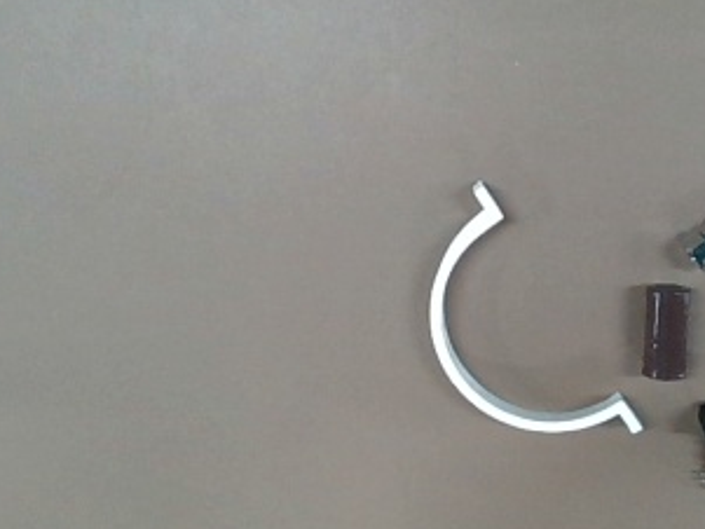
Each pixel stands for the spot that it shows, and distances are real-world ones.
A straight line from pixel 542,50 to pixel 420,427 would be 27.6 centimetres long.
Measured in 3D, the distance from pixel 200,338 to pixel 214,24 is 22.0 centimetres.
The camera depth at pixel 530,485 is 64.1 centimetres.
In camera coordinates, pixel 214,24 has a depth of 63.4 centimetres.
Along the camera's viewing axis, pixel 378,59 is 61.7 centimetres out.
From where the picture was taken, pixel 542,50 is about 59.6 centimetres away.
